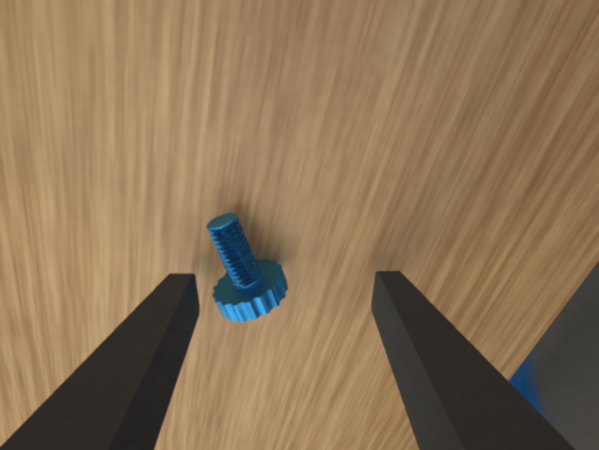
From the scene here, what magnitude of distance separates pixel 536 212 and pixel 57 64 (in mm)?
155

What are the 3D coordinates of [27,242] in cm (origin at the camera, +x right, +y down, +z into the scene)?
(-9.3, 0.6, 11.0)

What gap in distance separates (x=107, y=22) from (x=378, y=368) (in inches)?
6.12

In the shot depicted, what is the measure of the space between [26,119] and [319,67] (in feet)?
0.281

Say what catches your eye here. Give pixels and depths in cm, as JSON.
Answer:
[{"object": "bolt", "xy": [244, 274], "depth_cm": 9.9}]

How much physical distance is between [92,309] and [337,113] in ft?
0.378

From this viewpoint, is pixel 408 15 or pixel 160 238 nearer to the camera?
pixel 408 15

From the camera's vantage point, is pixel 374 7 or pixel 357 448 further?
pixel 357 448

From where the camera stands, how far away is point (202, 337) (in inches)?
5.17

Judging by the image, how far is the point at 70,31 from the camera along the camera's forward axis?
84 millimetres

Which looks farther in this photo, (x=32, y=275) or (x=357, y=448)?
(x=357, y=448)

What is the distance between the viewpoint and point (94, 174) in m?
0.101

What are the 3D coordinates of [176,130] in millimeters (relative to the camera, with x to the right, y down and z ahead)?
(-37, -28, 96)

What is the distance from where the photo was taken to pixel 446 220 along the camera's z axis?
0.367 feet

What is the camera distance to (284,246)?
0.374 feet

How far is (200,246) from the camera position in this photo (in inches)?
4.44

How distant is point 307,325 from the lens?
0.130m

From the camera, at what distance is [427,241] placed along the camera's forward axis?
11.5 cm
